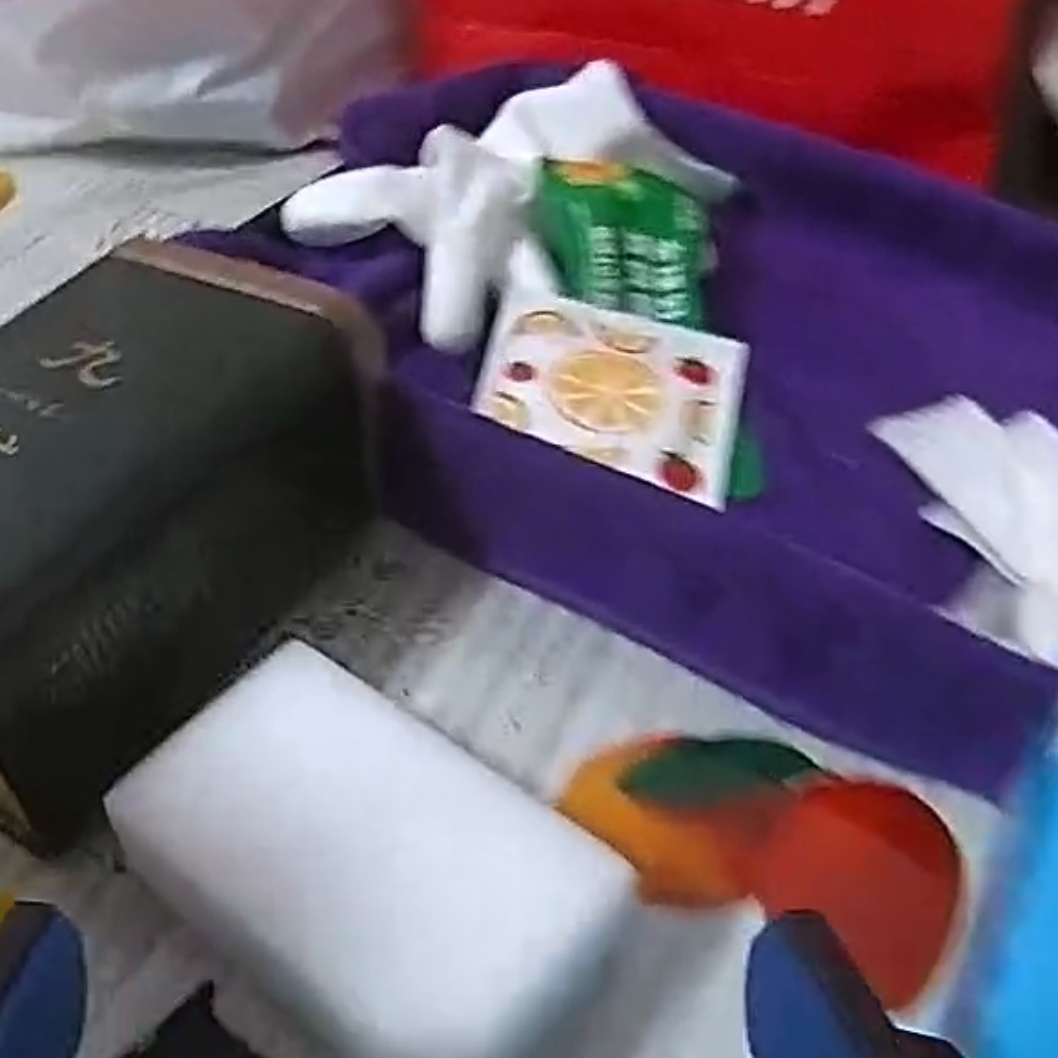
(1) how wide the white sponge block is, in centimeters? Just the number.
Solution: 5.1
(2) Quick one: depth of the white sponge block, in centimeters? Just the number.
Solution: 17.2
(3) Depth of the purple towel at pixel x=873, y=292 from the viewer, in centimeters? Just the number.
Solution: 33.7
